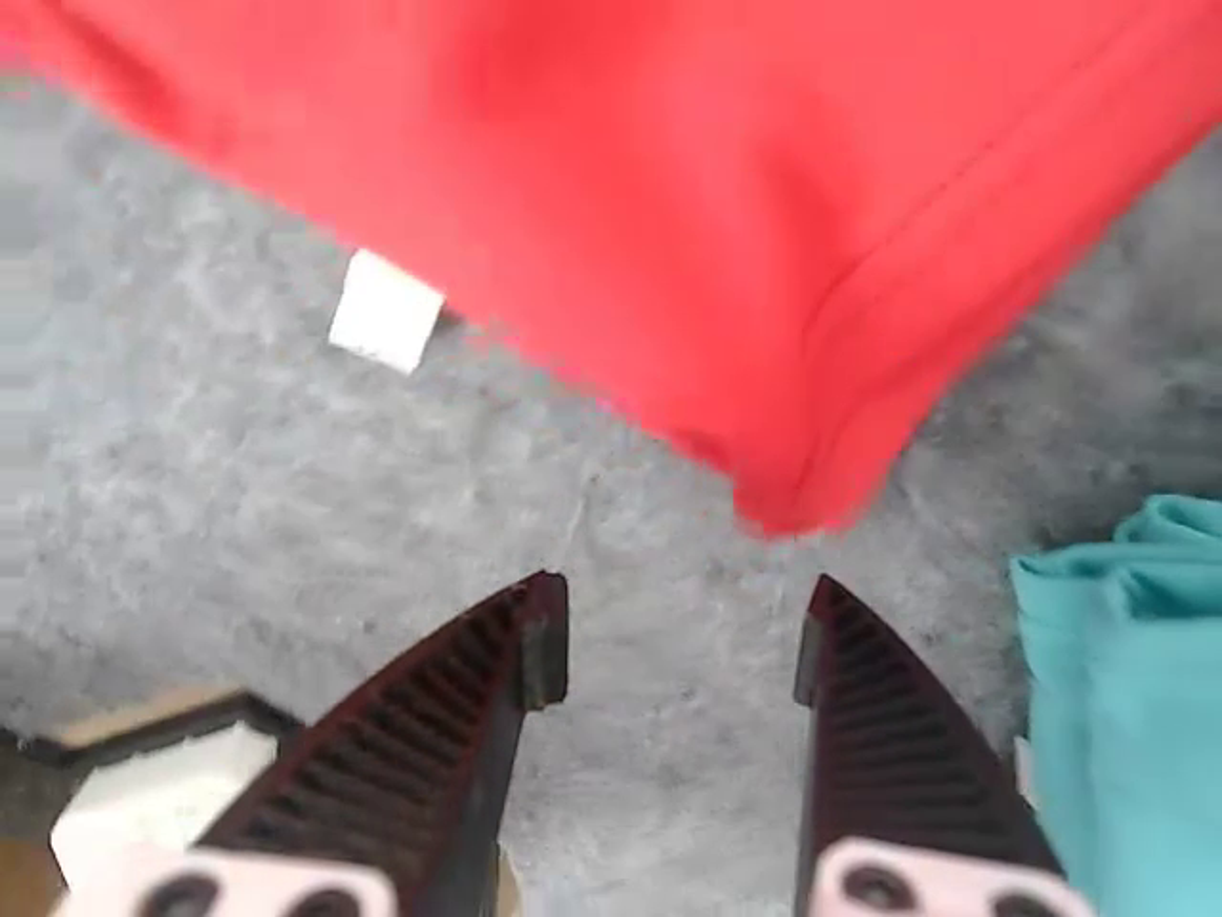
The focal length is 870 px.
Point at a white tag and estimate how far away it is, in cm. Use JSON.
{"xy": [388, 310], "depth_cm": 14.7}
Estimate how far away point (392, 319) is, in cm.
14.7
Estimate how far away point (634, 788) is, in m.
0.204
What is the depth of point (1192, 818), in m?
0.142
